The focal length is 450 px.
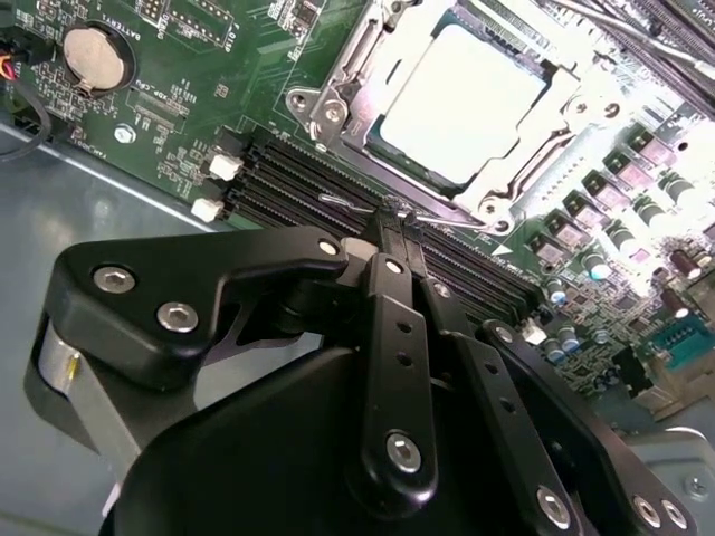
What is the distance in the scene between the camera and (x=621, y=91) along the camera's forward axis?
0.148 m

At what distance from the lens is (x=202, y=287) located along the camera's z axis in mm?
80

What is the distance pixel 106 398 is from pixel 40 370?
0.069 ft

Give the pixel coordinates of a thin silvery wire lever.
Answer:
(334,200)

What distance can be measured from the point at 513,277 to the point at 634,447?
87 mm

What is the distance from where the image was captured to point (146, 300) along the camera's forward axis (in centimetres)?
7.2

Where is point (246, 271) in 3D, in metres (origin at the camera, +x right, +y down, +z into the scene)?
(-0.022, 0.001, 0.090)

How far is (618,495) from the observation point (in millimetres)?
78

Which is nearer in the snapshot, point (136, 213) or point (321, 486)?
point (321, 486)

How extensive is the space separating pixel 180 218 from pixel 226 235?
0.095m

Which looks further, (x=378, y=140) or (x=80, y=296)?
(x=378, y=140)

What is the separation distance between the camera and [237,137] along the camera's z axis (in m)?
0.150

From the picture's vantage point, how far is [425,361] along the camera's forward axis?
8.5 cm

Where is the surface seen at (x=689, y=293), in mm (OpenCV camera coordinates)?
(147, 12, 193)

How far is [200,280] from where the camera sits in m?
0.081

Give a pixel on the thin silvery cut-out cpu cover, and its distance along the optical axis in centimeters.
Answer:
(516, 156), 15.9 centimeters

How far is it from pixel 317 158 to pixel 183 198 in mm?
60

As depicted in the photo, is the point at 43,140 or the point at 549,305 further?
the point at 549,305

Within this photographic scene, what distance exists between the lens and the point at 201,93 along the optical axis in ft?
0.520

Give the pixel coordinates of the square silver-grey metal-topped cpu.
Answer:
(465,96)

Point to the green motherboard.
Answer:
(191, 101)
